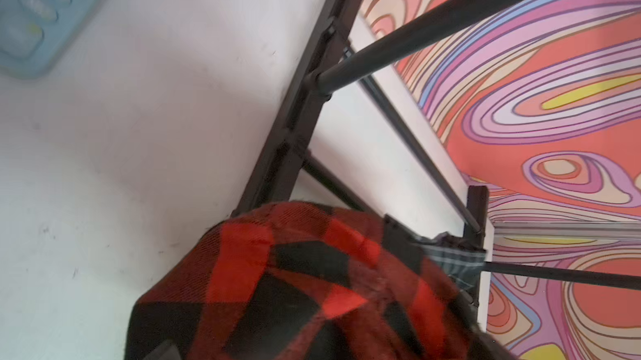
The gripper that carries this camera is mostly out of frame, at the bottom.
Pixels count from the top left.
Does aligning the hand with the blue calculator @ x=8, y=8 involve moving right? nope
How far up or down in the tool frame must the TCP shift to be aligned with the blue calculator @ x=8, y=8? up: 10.9 cm
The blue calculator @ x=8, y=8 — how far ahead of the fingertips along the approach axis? ~12.8 cm
